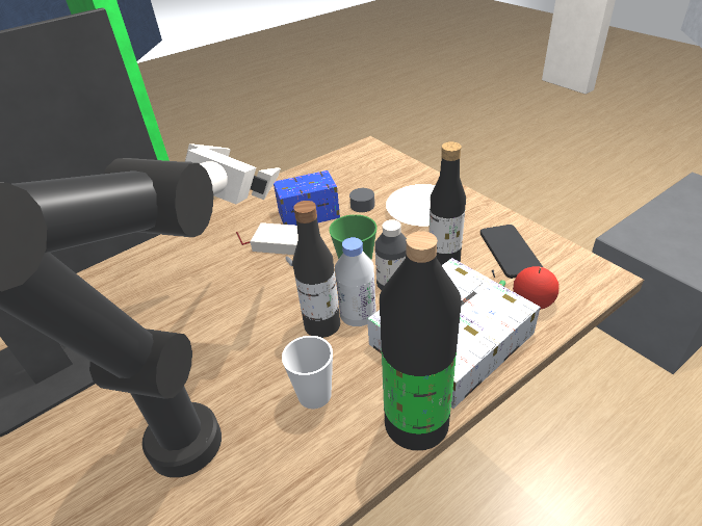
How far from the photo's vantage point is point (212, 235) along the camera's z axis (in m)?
1.077

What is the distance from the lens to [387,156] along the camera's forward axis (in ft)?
4.214

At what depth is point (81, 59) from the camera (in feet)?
2.186

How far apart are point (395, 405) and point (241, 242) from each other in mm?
540

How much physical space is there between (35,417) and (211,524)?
327mm

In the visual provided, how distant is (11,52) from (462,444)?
60.82 inches

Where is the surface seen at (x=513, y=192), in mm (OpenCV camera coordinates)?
(871, -376, 2796)

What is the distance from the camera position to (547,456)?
1626mm

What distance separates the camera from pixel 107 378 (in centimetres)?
56.7

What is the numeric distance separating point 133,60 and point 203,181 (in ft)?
5.815

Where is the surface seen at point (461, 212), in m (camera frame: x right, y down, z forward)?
(0.184, -0.084, 0.872)

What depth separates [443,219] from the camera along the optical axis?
0.875 metres

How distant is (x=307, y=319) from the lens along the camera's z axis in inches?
32.37

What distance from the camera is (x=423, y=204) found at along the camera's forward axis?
1.107m

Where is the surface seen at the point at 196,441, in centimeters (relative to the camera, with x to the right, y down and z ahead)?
(-19.8, 22.8, 67.0)

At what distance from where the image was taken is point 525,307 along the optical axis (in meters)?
0.778
